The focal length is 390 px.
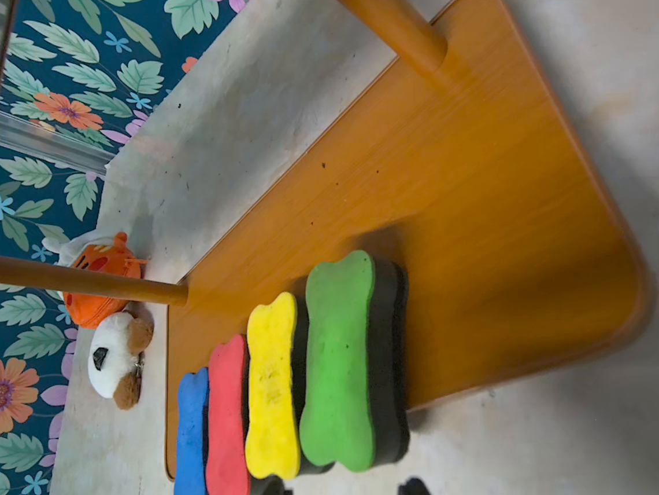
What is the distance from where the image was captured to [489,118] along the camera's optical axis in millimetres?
140

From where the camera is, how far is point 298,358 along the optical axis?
0.516ft

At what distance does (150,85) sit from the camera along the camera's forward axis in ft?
1.758

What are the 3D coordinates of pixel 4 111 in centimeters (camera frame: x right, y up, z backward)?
(-50.9, 19.5, -62.5)

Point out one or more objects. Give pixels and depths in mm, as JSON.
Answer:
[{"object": "orange-brown wooden shelf", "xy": [480, 180], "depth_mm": 137}]

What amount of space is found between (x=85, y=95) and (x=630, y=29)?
25.18 inches

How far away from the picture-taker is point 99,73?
52.4cm

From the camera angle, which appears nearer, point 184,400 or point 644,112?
point 644,112

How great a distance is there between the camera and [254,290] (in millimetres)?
231

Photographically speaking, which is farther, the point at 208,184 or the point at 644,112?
the point at 208,184

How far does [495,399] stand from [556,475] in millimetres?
25

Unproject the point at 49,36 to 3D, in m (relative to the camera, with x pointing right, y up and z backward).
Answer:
(-0.328, 0.227, -0.473)

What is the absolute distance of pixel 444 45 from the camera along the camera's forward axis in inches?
6.35

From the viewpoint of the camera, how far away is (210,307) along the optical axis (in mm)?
266

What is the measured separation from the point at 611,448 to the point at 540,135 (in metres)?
0.087

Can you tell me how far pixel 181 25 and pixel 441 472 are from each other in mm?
473

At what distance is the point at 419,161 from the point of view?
0.524 ft

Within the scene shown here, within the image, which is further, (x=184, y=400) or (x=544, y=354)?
(x=184, y=400)
